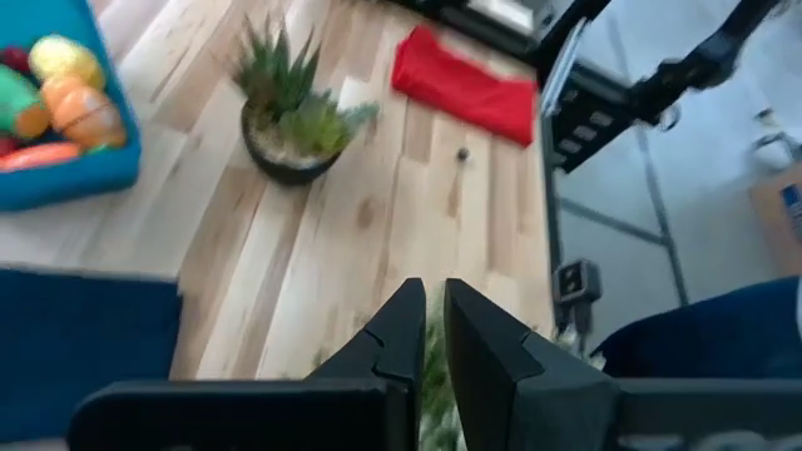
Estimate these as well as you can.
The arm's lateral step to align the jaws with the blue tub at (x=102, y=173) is 254 millimetres left.
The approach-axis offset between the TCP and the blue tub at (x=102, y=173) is 222 millimetres.
